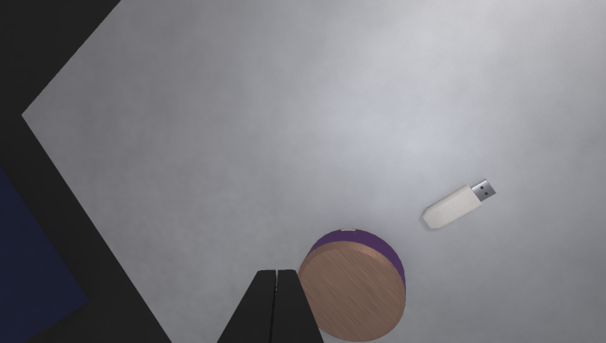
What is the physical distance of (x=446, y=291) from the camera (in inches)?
10.43

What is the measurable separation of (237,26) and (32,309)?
5.514ft

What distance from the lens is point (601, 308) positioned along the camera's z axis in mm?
236

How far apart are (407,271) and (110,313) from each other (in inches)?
67.51

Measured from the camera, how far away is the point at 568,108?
218 millimetres

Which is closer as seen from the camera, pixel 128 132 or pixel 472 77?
pixel 472 77

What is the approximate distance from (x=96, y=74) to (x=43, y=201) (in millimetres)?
1580

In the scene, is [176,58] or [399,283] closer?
[399,283]

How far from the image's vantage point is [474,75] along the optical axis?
0.754ft

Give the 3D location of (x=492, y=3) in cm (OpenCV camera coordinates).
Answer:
(12.6, -11.1, 21.9)

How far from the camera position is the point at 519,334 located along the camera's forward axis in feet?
0.837

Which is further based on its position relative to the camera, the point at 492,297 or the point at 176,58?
the point at 176,58

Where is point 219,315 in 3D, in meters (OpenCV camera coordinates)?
(-0.086, 0.147, 0.336)

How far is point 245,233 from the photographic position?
1.010 feet

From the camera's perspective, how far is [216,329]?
34.0 cm

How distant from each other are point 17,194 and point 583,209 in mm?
2030

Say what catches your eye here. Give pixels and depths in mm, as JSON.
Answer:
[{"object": "USB stick", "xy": [457, 204], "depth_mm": 242}, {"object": "can", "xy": [354, 285], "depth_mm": 249}]

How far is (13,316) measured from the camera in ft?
4.287
